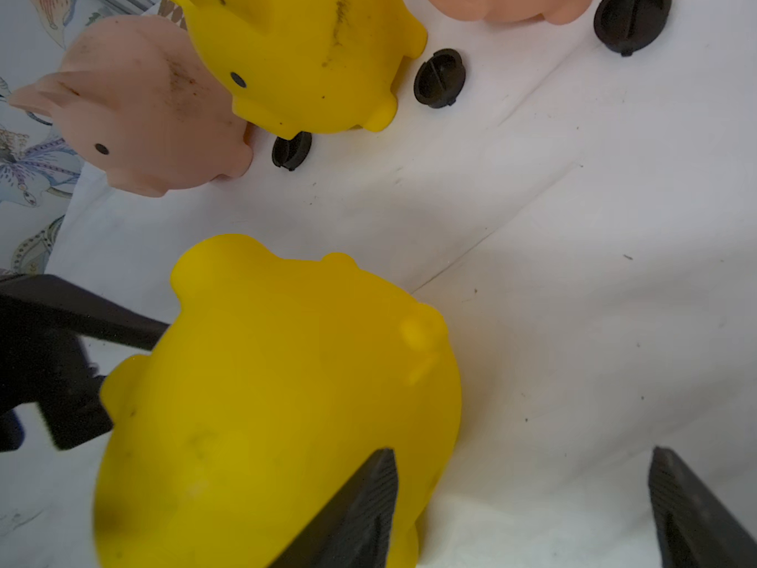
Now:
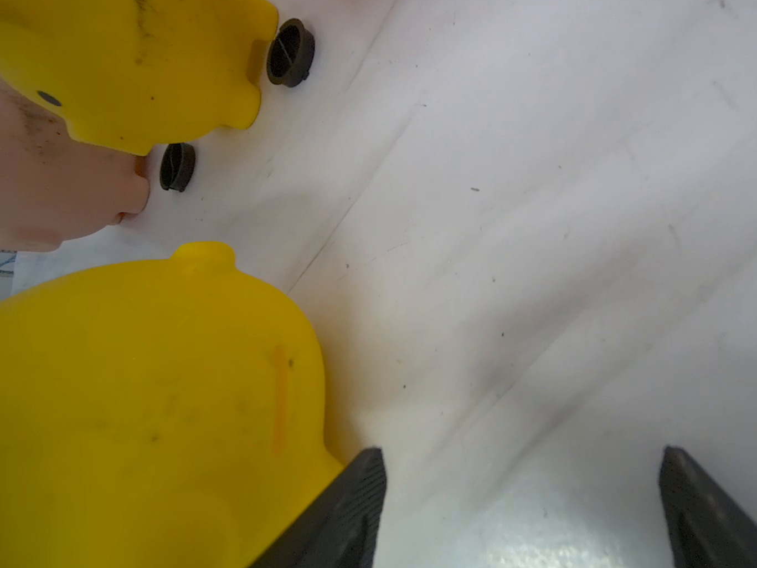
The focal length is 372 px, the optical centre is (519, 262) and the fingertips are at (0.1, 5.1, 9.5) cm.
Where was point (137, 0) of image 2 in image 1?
[338, 12]
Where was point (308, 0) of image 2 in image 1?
[465, 35]
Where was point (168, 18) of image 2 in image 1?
[356, 31]
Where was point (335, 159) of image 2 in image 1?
[474, 187]
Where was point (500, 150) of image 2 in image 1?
[657, 228]
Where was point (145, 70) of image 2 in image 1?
[327, 72]
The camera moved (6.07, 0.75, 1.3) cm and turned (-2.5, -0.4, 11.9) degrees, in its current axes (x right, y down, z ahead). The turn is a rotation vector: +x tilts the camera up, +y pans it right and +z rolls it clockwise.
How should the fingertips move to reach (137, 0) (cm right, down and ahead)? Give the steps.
Match in image 1: (338, 12)
Lens distortion: small
Without the rotation = (338, 12) rotated by (2.5, 0.4, -11.9) degrees = (286, 33)
Disparity in x = 286 - 137 = 149 px
Pixels from centre = 286 - 519 = -233 px
Depth = (focal length * move right - pixels from centre * move ahead) / disparity = (372 * 6.07 - (-233) * 1.3) / 149 = (2258.04 - (-302.9)) / 149 = 2560.94 / 149 = 17.2 cm
Right of the camera ~ -17.7 cm
Down from the camera ~ -11.3 cm
Offset = (right, down, depth) - fingertips = (-17.7, -11.3, 17.2) - (0.1, 5.1, 9.5) = (-17.8, -16.4, 7.7) cm
Is that point where the fingertips would close? no
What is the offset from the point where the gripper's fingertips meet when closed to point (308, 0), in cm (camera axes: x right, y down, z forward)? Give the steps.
Match in image 1: (465, 35)
Lens distortion: small
Without the rotation = (465, 35) rotated by (2.5, 0.4, -11.9) degrees = (418, 29)
Disparity in x = 418 - 308 = 110 px
Pixels from centre = 418 - 519 = -101 px
Depth = (focal length * move right - pixels from centre * move ahead) / disparity = (372 * 6.07 - (-101) * 1.3) / 110 = (2258.04 - (-131.3)) / 110 = 2389.34 / 110 = 21.7 cm
Right of the camera ~ -12.3 cm
Down from the camera ~ -14.2 cm
Offset = (right, down, depth) - fingertips = (-12.3, -14.2, 21.7) - (0.1, 5.1, 9.5) = (-12.4, -19.3, 12.2) cm
Is that point where the fingertips would close? no
